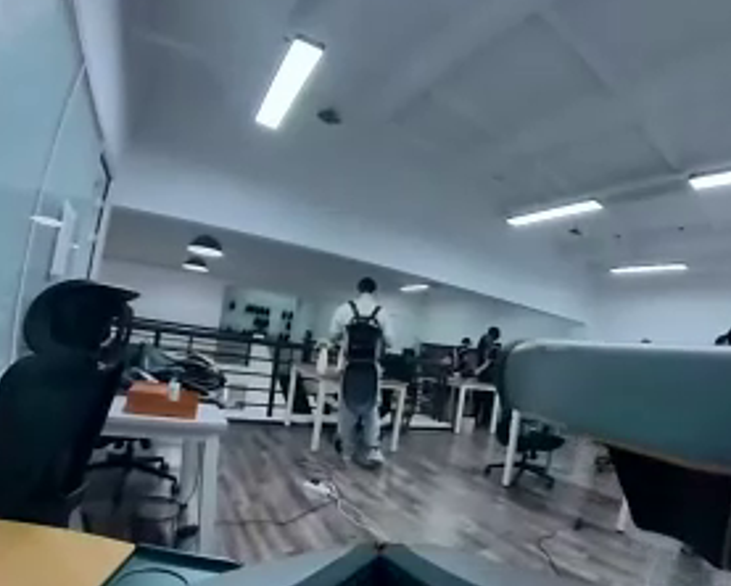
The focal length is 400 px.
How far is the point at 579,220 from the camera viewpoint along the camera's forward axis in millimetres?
5236

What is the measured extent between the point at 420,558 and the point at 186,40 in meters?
3.938

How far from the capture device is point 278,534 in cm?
199.8

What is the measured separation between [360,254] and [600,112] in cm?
295.0

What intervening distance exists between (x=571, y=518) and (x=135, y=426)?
304.2 centimetres

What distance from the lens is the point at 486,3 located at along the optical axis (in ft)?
8.555

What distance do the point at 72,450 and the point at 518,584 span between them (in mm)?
1030

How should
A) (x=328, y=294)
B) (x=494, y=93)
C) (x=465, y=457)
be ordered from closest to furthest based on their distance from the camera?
(x=494, y=93), (x=465, y=457), (x=328, y=294)

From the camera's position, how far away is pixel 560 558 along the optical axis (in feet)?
6.440

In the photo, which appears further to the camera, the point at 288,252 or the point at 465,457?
the point at 288,252

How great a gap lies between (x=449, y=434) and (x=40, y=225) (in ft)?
16.738

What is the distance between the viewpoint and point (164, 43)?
290.9 centimetres

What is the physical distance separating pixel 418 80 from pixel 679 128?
2617mm

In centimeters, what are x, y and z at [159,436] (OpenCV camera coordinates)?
(-72.7, 48.9, 125.7)

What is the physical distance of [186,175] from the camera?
12.761 ft

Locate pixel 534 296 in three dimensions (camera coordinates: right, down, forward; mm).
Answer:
(2490, 28, 5587)

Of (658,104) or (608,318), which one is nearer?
(658,104)

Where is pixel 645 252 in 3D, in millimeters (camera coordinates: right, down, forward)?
(4348, -730, 5432)

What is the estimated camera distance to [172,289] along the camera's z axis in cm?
477.6

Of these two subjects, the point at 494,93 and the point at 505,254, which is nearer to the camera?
the point at 494,93

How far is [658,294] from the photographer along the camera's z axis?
537.7 cm

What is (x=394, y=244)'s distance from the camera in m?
4.807

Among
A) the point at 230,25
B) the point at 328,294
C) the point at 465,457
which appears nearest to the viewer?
the point at 230,25
